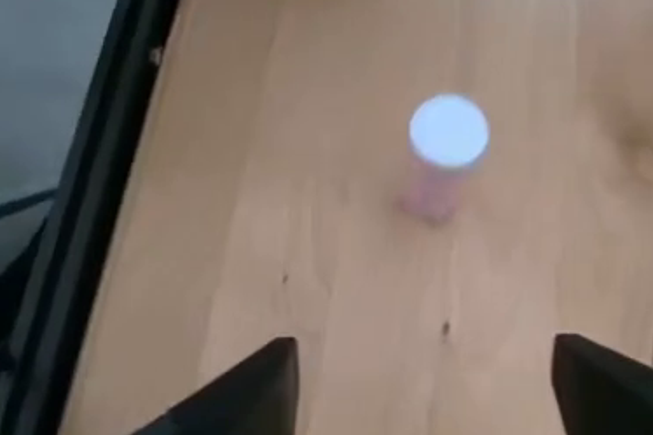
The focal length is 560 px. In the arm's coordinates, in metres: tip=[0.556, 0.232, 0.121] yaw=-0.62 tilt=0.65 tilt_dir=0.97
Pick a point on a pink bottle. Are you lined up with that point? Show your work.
Pink bottle: at (451, 135)
Spot straight below the gripper: (407, 400)
Error right in the image ≈ 0.012 m
Error up in the image ≈ 0.079 m
Image right, in the arm's axes = (cos(yaw), sin(yaw)) = (cos(-0.62), sin(-0.62)) = (0.814, -0.581)
Image up, in the arm's axes = (-sin(yaw), cos(yaw)) = (0.581, 0.814)
Move = error right × image right + error up × image up = 0.012 × (0.814, -0.581) + 0.079 × (0.581, 0.814) = (0.056, 0.057) m
New position = tip + move = (0.556, 0.232) + (0.056, 0.057) = (0.612, 0.289) m
Length of the move = √(0.056² + 0.057²) = 0.080 m
Lined up (within 0.02 m)? 0.080 ≥ 0.02, so no
